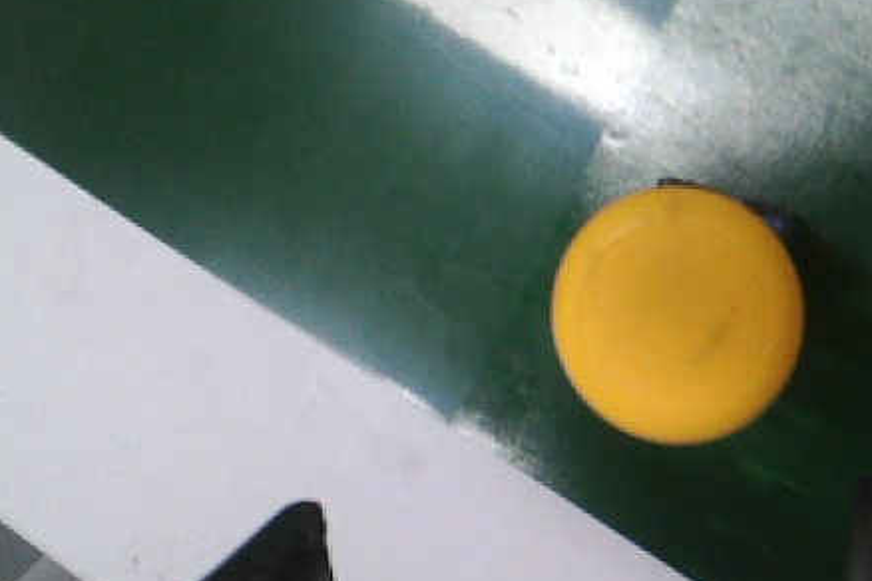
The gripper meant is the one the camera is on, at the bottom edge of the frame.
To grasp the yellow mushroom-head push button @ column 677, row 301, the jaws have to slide right.
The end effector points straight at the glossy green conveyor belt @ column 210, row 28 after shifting 93 millimeters left and 49 millimeters up.
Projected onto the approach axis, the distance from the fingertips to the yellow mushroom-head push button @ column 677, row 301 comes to 37 millimeters.
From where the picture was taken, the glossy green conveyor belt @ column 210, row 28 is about 237 millimeters away.
